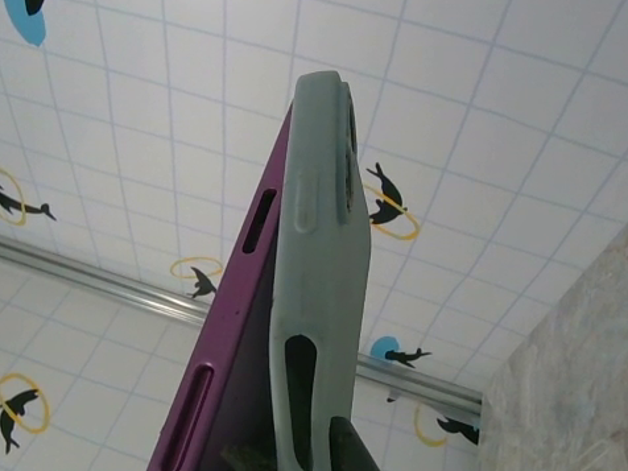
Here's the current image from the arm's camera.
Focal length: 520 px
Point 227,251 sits 30 inches from the camera.
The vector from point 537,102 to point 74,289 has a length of 31 inches.
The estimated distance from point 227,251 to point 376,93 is 14 inches.
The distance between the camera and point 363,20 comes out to 19 inches.
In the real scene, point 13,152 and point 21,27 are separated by 9 inches, point to point.
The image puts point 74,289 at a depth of 35 inches.
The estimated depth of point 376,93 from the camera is 21 inches.
